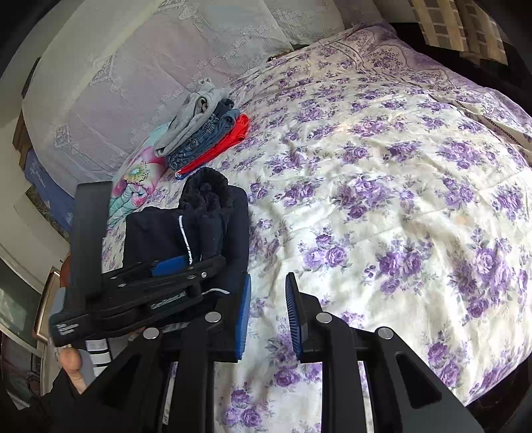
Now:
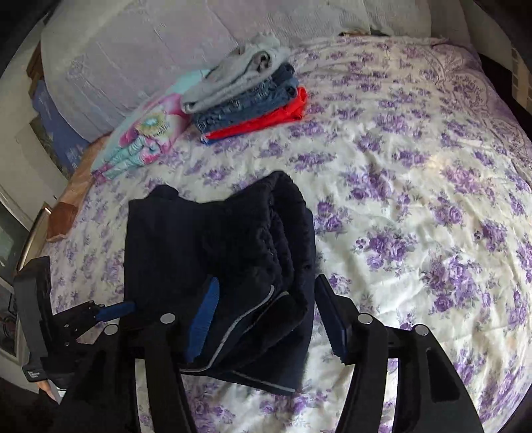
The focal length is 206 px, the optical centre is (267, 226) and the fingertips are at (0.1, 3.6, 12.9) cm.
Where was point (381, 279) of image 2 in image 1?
[293, 210]
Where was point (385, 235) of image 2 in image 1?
[296, 185]
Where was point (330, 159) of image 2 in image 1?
[260, 156]
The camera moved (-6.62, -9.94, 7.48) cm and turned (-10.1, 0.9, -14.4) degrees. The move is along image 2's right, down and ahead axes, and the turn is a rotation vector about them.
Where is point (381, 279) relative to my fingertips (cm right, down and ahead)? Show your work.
In image 1: (293, 210)
Lens distortion: too large to triangulate
Depth: about 16.3 cm
Right of the camera: about 10.5 cm
Down from the camera: about 4.9 cm
From the fingertips = (right, down, depth) - fingertips = (10.5, 4.9, 16.3) - (0.1, 3.6, 12.9) = (10.4, 1.3, 3.4) cm
Would the fingertips close on that exact spot? no
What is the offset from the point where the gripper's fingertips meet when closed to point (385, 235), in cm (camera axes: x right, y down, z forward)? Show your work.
In image 1: (296, 185)
Lens distortion: noticeable, but triangulation still works here
Corrected for the turn = (296, 185) rotated by (10.1, -0.9, 14.4) degrees = (308, 155)
Shift in y = 155 - 235 = -80 px
Pixels from centre = 155 - 226 = -71 px
Depth = (focal length * move down - pixels from centre * move ahead) / shift = (206 * (-9.94) - (-71) * 7.48) / (-80) = (-2047.64 - (-531.08)) / (-80) = -1516.56 / (-80) = 19.0 cm
Right of the camera: about 12.4 cm
Down from the camera: about 1.0 cm
From the fingertips = (right, down, depth) - fingertips = (12.4, 1.0, 19.0) - (0.1, 3.6, 12.9) = (12.3, -2.6, 6.1) cm
Would the fingertips close on that exact spot? no
